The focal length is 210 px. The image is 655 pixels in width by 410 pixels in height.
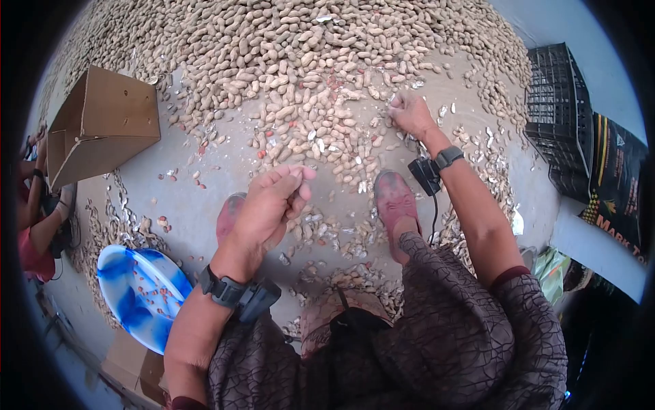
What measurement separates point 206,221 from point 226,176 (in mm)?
122

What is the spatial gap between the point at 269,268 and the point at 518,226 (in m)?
0.856

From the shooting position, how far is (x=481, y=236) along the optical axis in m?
0.254

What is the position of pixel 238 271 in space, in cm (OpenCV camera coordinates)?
(-10.2, 6.9, 19.6)

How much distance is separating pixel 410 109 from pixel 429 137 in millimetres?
65

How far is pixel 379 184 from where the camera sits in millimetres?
447

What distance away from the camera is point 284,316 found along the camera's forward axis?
0.522 metres

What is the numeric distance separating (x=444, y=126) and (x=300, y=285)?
553 mm

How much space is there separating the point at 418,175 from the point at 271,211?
0.263 m

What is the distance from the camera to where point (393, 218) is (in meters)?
0.435

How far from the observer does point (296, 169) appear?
0.843 ft

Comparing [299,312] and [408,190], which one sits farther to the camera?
[299,312]

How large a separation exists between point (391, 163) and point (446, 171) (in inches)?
6.91

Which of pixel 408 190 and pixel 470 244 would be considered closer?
pixel 470 244

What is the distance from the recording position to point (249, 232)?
208mm

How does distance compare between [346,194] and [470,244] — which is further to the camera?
[346,194]

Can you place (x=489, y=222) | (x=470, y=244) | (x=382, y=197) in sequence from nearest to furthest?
(x=489, y=222), (x=470, y=244), (x=382, y=197)

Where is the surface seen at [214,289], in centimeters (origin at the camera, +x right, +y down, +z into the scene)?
(-12.7, 8.8, 18.1)

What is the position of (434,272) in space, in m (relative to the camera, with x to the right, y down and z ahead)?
(0.110, 0.075, 0.206)

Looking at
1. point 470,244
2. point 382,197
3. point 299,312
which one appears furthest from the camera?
point 299,312

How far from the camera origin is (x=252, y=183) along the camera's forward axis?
0.241 meters

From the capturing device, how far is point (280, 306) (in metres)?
0.510

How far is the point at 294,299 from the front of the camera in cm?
51.2
